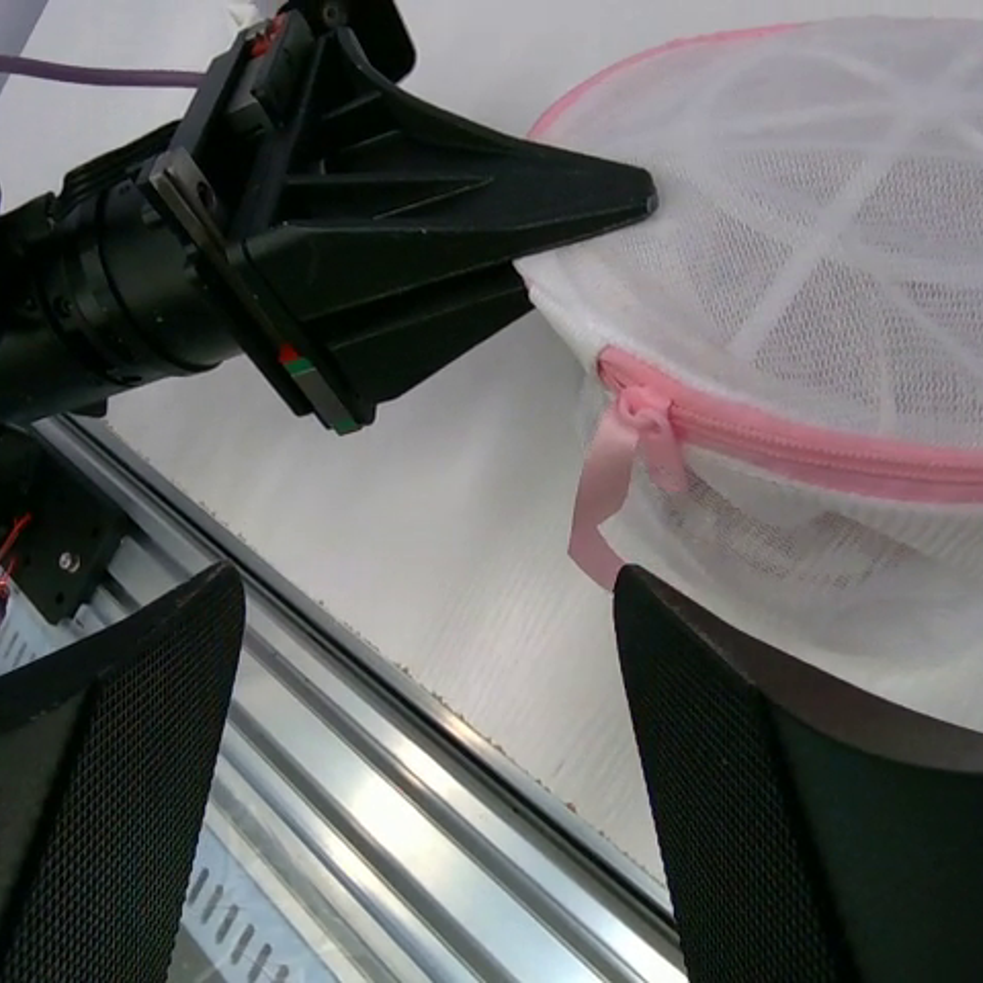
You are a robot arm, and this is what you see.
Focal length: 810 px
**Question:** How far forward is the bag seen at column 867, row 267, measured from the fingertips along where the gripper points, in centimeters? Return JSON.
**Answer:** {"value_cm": 4.3}

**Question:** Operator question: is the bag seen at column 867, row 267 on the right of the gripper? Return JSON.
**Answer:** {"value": true}

